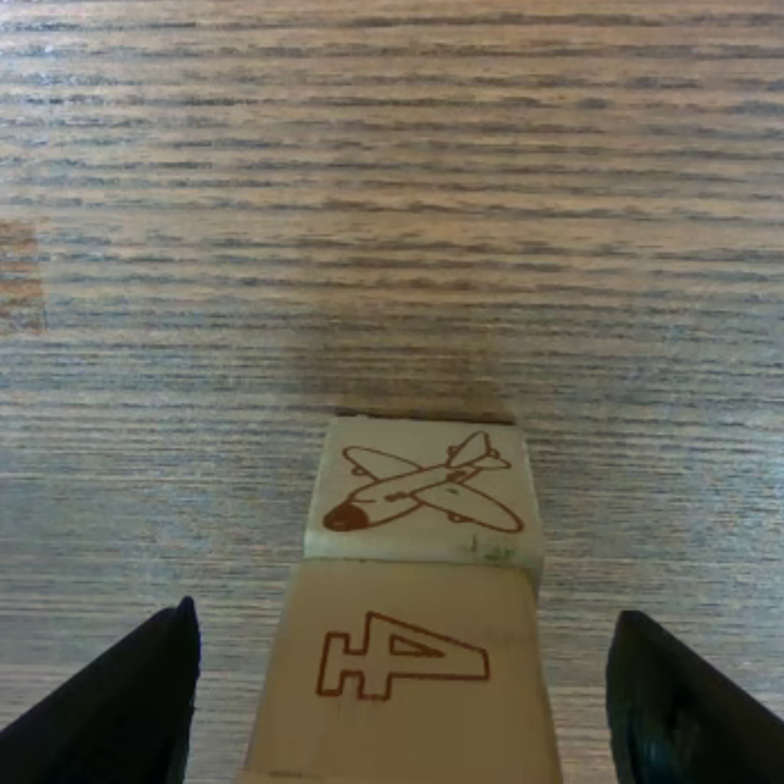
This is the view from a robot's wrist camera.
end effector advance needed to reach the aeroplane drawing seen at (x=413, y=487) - 1.2 centimetres
